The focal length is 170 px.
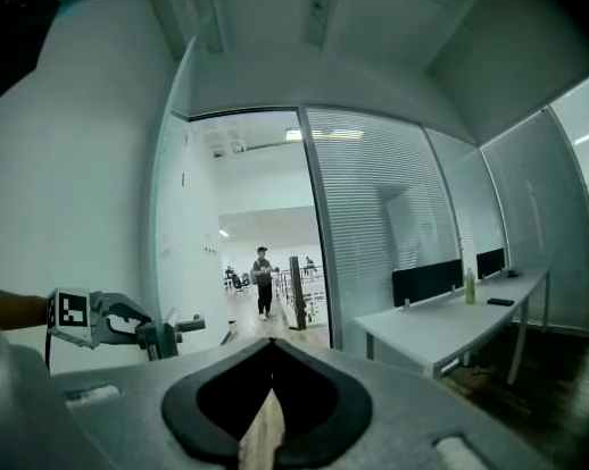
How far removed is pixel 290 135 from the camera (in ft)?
7.462

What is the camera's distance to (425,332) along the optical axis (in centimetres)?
62.4

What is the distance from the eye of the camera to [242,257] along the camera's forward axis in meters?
3.088

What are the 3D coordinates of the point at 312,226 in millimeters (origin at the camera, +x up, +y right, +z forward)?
(167, 342, 3334)

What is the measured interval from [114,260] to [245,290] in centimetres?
266.5

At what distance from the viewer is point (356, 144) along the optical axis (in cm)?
123.8

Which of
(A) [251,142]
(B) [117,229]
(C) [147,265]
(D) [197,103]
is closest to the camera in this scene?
(B) [117,229]

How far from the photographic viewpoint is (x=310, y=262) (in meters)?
3.223

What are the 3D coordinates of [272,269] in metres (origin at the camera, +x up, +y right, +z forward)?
(-0.667, -0.422, 3.222)

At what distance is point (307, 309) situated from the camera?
119.36 inches

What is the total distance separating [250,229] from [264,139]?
167.6cm

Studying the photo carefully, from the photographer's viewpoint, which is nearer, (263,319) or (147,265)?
(147,265)

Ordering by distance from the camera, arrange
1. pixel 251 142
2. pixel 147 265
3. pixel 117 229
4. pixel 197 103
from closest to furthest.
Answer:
pixel 117 229 < pixel 147 265 < pixel 197 103 < pixel 251 142

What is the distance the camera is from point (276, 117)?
2336mm

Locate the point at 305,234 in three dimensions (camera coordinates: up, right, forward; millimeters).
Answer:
(12, 209, 3300)

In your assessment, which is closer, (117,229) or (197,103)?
(117,229)

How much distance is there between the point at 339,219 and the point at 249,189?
88.76 inches

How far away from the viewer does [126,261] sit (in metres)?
0.701

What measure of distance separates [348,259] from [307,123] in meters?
1.030

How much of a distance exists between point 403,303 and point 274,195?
2.516m

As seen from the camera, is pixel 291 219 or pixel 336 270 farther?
pixel 291 219

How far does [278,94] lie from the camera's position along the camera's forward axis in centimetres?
119.7

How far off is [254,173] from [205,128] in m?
1.123
